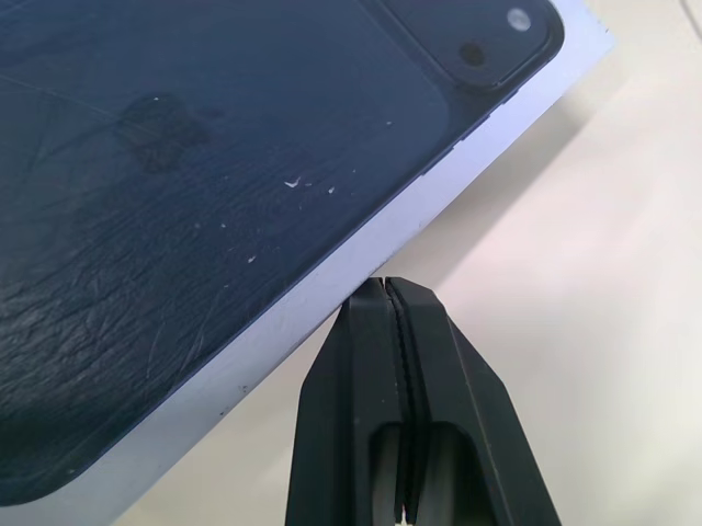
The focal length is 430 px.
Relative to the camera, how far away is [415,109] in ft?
0.333

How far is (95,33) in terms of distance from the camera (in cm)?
8.8

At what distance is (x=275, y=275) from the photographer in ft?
0.281

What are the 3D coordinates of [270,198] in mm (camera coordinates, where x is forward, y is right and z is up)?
(90, -16, 13)

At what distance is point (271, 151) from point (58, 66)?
44 millimetres

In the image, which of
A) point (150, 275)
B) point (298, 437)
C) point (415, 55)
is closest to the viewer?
point (298, 437)

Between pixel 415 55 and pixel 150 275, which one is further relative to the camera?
pixel 415 55

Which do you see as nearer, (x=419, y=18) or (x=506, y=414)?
(x=506, y=414)

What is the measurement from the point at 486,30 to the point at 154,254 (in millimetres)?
97

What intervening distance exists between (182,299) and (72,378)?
22 millimetres

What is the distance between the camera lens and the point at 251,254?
0.086m

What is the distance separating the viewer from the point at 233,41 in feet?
0.315

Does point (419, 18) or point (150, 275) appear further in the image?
point (419, 18)

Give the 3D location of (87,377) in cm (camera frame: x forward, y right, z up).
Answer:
(7.5, -4.5, -2.0)

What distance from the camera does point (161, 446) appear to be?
7.5 cm

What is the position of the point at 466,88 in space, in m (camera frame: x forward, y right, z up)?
(0.106, 0.030, 0.043)

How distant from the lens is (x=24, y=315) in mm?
76

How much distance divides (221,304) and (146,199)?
0.085ft

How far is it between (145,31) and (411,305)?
8.1 cm

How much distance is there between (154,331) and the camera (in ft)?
0.260

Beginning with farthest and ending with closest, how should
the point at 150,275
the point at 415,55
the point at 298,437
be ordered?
the point at 415,55 > the point at 150,275 > the point at 298,437

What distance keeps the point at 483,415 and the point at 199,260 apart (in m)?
0.058

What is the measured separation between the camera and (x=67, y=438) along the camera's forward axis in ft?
0.237
